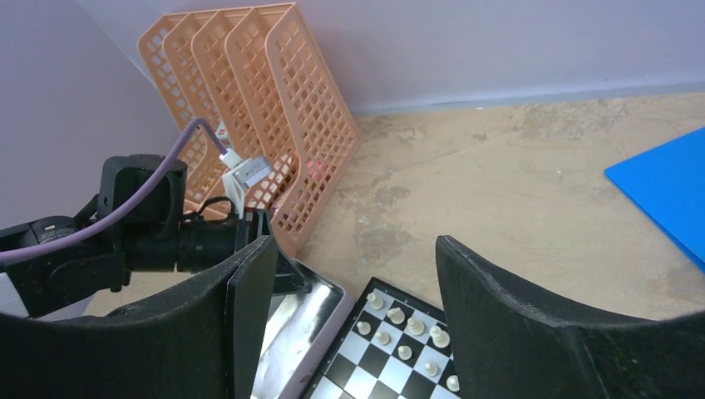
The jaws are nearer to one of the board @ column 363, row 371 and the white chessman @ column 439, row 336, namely the white chessman.
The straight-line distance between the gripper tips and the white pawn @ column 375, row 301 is 13.6 inches.
